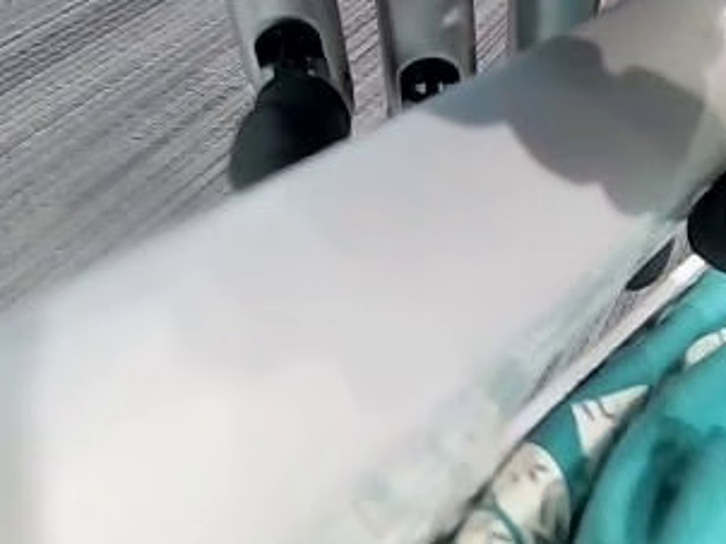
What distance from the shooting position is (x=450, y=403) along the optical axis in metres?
0.082

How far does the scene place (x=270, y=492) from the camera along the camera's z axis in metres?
0.075

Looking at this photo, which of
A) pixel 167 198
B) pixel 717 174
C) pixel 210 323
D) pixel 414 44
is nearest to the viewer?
pixel 210 323

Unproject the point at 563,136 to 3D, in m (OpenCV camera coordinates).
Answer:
(0.025, -0.017, 0.091)

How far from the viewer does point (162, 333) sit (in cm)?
7.6

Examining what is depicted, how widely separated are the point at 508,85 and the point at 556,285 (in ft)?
0.088

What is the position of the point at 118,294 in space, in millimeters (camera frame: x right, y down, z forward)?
(-22, 2, 76)

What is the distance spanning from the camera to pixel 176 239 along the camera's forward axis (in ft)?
0.268

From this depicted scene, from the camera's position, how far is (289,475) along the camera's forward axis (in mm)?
76

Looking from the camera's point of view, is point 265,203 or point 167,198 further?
point 167,198

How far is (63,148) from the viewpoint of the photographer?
2.230 ft

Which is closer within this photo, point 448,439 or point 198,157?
point 448,439

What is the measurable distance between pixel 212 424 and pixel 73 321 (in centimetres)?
1.5

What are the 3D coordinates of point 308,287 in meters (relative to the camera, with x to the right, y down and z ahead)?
(-0.005, 0.002, 0.080)

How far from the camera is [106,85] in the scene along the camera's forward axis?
714 millimetres

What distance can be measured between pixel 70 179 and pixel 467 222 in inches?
25.21

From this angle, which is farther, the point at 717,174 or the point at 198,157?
the point at 198,157

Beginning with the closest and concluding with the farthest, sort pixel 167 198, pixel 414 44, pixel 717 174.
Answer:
pixel 717 174
pixel 414 44
pixel 167 198

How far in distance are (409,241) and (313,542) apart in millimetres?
31

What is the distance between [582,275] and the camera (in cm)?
8.9

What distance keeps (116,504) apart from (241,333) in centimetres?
1.7

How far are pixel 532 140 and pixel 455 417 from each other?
0.034 meters

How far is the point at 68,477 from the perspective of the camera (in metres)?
0.070
